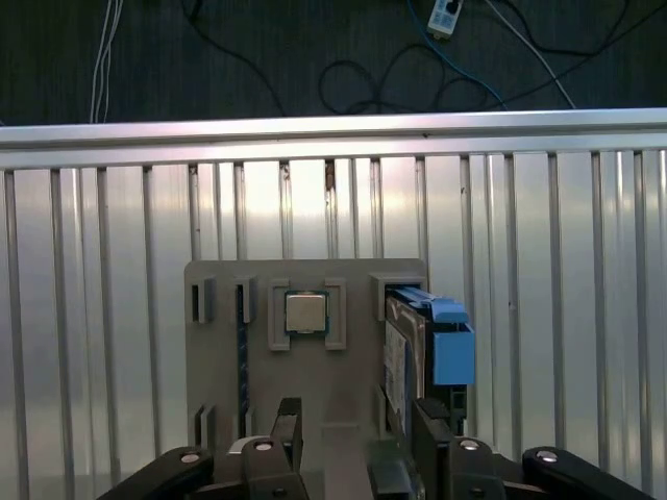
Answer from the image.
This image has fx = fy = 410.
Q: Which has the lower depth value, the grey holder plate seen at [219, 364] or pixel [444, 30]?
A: the grey holder plate seen at [219, 364]
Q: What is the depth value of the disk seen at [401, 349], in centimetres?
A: 26.3 cm
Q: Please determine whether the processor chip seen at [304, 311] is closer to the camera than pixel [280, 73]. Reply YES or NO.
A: YES
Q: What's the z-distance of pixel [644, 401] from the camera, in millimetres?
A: 375 mm
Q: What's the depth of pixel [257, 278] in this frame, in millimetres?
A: 353 mm
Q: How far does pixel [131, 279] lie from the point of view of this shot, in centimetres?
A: 36.0 cm
